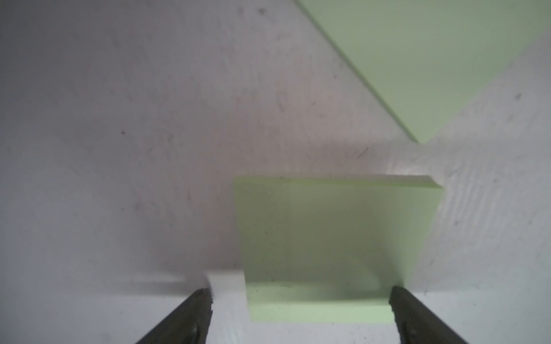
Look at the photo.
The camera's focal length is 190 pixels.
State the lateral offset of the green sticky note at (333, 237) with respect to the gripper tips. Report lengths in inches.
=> From here, 0.7 in right.
